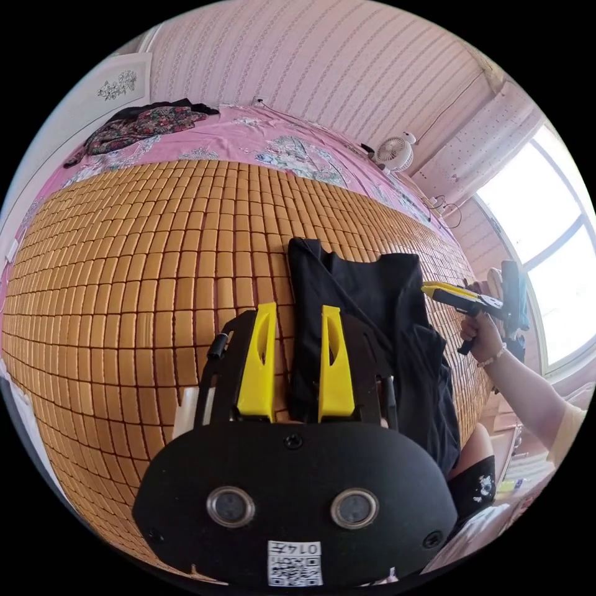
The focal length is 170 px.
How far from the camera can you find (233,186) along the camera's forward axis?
0.282m

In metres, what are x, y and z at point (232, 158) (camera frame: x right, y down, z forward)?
(-0.173, -0.367, 0.328)

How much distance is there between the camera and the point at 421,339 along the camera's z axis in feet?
0.906

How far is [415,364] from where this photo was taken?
24.0cm

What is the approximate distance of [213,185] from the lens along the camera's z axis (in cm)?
26.5

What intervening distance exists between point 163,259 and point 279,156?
464 mm

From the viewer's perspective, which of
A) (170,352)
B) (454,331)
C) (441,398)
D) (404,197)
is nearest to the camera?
(170,352)

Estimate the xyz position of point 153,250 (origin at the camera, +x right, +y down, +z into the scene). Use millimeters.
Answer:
(-201, -73, 181)

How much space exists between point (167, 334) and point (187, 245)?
0.123 m

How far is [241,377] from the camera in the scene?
0.071 m

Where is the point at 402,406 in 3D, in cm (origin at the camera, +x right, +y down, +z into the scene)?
(15.3, 15.5, 21.0)

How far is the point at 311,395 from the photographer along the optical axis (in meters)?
0.177

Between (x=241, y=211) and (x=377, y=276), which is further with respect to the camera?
(x=377, y=276)

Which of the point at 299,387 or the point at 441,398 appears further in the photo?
the point at 441,398

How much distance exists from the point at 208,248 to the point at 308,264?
14.3cm

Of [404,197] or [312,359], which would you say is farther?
[404,197]

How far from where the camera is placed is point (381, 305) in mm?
298

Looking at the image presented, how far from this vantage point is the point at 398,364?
0.234 meters

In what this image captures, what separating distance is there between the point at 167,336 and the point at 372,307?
30.1 centimetres

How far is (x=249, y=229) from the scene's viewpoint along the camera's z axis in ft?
0.836

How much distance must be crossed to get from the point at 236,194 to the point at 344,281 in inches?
10.03

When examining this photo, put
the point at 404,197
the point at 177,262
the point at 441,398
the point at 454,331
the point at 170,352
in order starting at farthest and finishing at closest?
the point at 404,197 > the point at 454,331 > the point at 441,398 > the point at 177,262 > the point at 170,352

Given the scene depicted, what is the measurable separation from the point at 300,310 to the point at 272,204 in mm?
221
